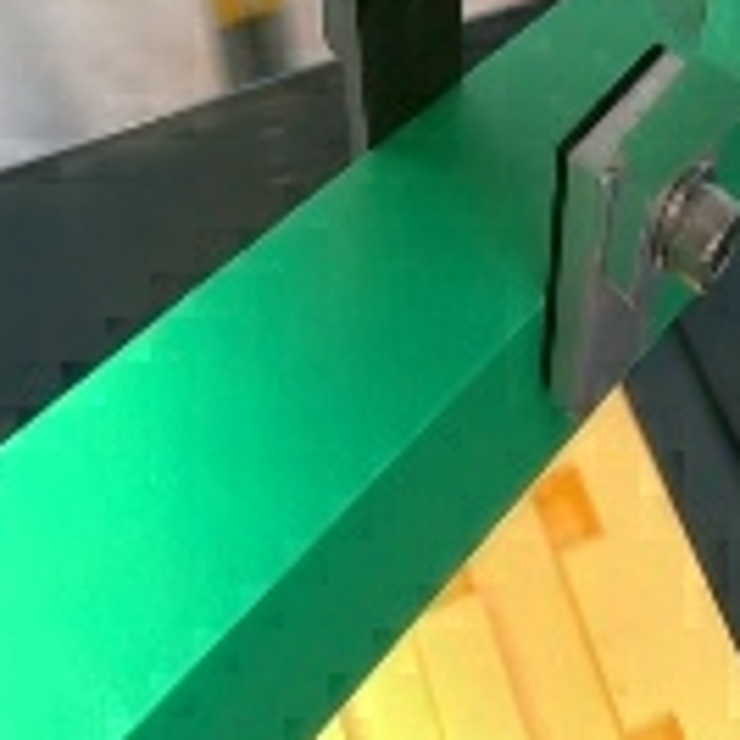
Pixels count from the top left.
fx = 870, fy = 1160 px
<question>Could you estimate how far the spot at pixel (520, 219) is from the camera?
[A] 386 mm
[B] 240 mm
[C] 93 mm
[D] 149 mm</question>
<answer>D</answer>
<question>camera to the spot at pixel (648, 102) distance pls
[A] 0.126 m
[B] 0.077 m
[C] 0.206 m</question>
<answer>A</answer>
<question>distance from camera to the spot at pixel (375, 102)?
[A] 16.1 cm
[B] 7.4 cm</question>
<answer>A</answer>
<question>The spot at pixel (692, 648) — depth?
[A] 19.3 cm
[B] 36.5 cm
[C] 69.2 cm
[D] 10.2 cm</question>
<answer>B</answer>
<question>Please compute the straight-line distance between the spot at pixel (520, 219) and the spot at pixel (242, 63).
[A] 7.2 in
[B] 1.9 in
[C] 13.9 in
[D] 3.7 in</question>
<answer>C</answer>
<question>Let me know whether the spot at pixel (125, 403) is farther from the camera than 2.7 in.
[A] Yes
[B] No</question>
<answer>A</answer>
